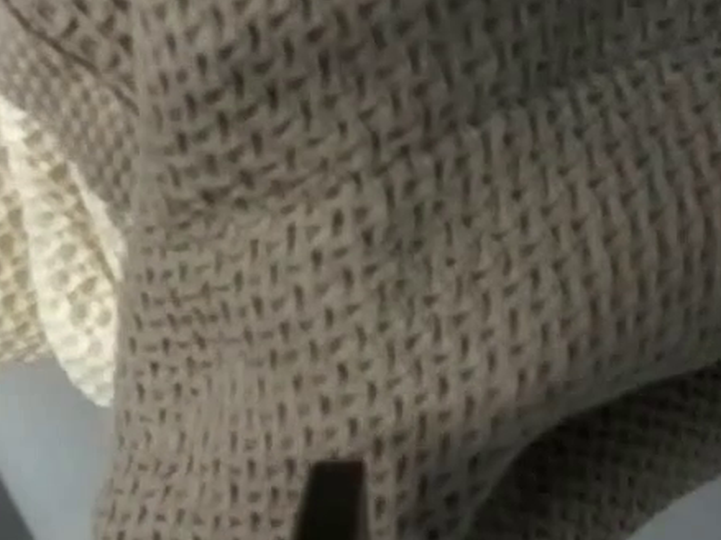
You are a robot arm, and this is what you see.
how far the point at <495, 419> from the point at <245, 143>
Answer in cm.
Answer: 5.2
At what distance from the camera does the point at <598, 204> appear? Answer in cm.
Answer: 17.2
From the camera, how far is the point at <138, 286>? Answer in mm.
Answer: 193
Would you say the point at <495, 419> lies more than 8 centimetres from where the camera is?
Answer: yes
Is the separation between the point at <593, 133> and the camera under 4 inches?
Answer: no
